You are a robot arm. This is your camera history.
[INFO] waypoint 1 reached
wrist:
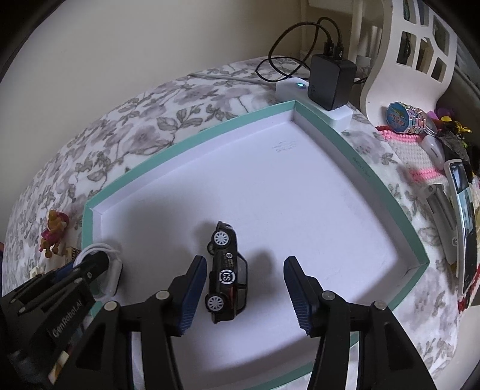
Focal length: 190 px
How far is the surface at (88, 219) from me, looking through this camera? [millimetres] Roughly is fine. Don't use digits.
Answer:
one hundred sixty-seven millimetres
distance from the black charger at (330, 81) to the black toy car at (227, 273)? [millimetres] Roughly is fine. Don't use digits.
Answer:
two hundred fifteen millimetres
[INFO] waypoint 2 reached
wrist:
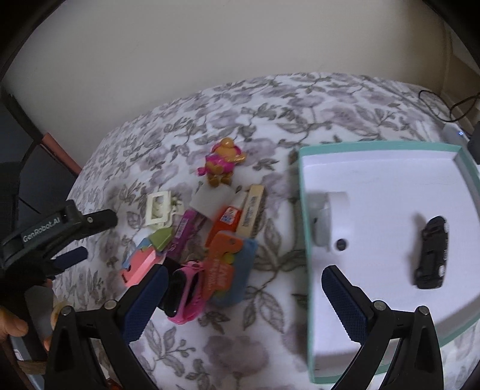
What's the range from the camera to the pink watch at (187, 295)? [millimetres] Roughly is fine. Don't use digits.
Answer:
one hundred forty-nine millimetres
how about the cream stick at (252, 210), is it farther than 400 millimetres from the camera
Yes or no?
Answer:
no
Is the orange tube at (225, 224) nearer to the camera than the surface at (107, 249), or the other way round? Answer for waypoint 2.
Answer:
the orange tube at (225, 224)
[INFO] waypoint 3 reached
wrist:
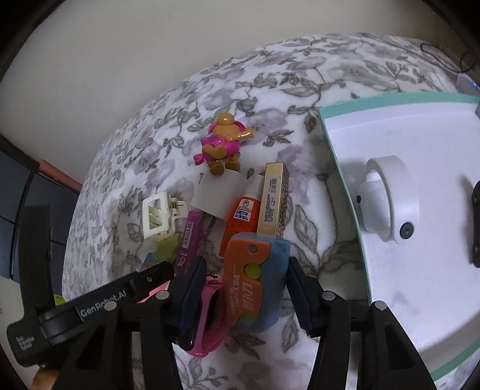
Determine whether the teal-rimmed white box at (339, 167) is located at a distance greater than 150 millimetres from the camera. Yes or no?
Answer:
no
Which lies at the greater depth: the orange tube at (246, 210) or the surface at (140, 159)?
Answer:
the surface at (140, 159)
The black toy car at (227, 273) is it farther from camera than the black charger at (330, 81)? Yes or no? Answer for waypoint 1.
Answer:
no
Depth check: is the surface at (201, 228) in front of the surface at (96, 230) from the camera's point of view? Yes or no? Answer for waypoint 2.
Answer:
no
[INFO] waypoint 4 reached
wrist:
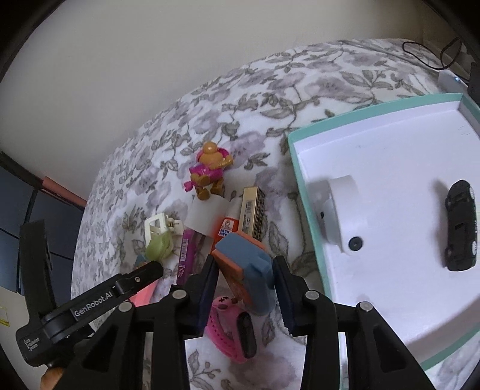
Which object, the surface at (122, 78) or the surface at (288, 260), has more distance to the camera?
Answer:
the surface at (122, 78)
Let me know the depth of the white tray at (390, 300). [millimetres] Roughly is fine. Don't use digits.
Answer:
ninety-eight millimetres
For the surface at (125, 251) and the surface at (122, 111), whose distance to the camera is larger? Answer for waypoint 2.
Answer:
the surface at (122, 111)
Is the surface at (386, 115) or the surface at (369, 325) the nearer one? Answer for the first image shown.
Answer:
the surface at (369, 325)
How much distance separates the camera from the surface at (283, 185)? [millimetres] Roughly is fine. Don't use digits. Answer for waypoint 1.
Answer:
one hundred seventy-five millimetres
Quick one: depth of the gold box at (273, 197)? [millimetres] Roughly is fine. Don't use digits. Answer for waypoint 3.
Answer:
one hundred thirty-seven millimetres
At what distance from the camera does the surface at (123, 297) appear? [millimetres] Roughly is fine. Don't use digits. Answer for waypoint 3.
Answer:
ninety-three millimetres
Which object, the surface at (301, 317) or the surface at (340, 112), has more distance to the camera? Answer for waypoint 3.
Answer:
the surface at (340, 112)
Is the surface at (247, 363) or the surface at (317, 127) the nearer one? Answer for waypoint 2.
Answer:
the surface at (247, 363)
